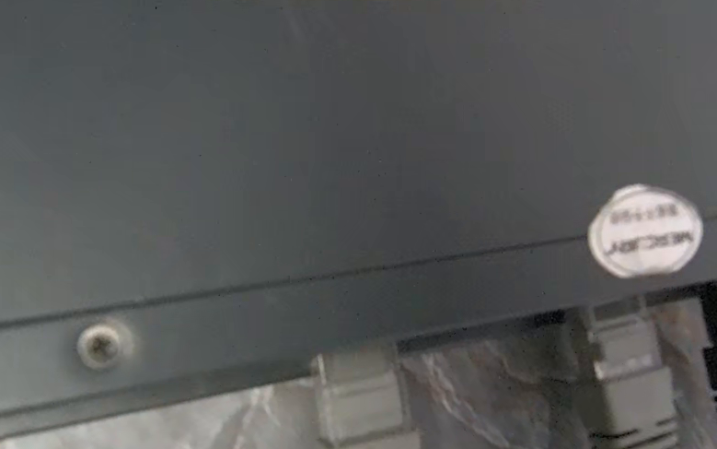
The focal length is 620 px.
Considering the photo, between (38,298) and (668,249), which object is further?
(668,249)

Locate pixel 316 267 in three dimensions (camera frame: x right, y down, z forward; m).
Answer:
(-0.005, 0.006, 0.079)

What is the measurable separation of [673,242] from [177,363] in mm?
73

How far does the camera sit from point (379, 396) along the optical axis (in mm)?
86

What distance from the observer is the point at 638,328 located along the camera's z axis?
0.316 ft

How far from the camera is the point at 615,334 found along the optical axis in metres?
0.096

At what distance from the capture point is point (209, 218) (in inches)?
3.06

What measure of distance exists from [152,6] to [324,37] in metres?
0.021

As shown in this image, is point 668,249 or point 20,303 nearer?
point 20,303

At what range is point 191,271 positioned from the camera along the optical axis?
0.076 metres

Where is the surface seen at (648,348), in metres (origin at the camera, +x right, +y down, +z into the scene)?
(0.046, 0.019, 0.096)

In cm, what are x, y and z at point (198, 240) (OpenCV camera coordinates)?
(-1.9, 0.2, 7.7)

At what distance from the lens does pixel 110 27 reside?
0.260 ft

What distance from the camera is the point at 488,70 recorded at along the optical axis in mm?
90

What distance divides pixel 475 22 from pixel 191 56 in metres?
0.039

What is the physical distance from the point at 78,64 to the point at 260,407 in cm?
5.1

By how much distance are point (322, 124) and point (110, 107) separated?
0.084 ft

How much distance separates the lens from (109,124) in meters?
0.077

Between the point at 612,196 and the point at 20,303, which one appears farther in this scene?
the point at 612,196

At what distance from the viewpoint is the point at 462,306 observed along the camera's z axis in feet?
0.271
